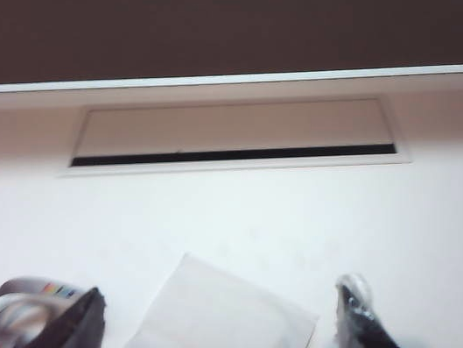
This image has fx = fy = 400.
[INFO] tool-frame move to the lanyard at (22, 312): left 190 mm; down 214 mm; forward 138 mm
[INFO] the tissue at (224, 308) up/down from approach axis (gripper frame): down 223 mm
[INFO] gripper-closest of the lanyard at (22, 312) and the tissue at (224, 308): the tissue
